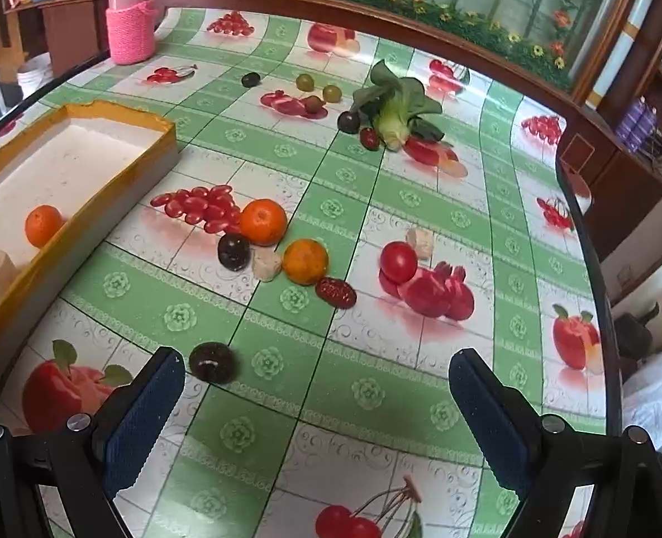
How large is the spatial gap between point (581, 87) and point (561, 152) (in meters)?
0.287

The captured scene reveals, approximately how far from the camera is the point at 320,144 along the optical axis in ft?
1.148

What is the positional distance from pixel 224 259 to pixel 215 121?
0.195m

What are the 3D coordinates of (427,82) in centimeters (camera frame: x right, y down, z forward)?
(15.6, -29.0, 46.8)

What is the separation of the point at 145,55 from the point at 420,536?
25.68 inches

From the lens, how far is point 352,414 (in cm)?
20.1

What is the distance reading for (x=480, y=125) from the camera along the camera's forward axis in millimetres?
465

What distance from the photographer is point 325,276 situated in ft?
0.832

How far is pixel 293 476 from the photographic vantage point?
0.171 meters

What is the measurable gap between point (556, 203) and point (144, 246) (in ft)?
1.645

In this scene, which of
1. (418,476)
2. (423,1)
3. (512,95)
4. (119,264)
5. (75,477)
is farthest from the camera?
(423,1)

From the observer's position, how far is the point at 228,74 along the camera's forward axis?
412mm

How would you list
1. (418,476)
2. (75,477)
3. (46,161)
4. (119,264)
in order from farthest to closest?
(46,161) > (119,264) > (418,476) > (75,477)

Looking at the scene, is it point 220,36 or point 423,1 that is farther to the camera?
point 423,1

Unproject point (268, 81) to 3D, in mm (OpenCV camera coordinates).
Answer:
(-84, -256, 416)

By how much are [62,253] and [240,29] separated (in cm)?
50.5

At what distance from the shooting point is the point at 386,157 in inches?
14.27

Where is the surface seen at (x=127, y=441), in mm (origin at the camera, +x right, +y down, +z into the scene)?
(-49, 43, 66)

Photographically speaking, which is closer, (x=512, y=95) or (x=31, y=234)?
(x=31, y=234)

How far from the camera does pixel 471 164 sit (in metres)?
0.402

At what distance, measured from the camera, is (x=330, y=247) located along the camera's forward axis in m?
0.272

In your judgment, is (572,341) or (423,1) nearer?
(572,341)

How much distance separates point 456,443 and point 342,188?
237 millimetres
